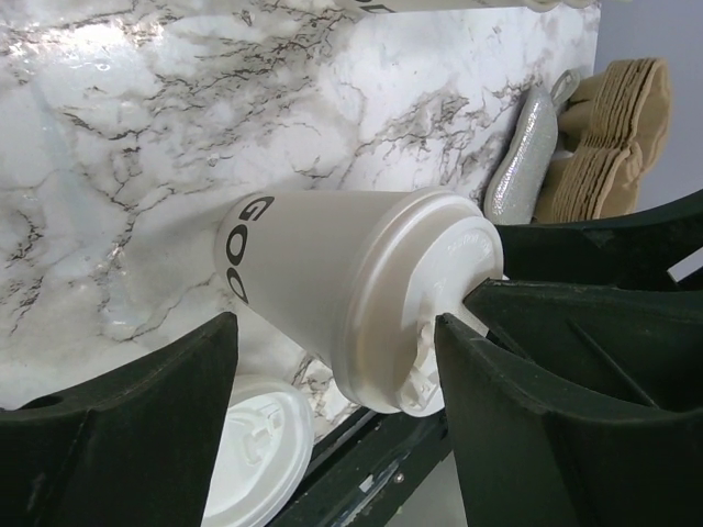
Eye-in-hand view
distance to pixel (x=517, y=19) minus distance to pixel (x=202, y=187)	169 mm
pixel (x=291, y=394) camera range	244 mm
range to pixel (x=631, y=23)	527 mm
pixel (x=482, y=244) distance from lens	164 mm
pixel (x=554, y=358) depth (from camera)	164 mm
distance camera to pixel (x=356, y=208)	160 mm
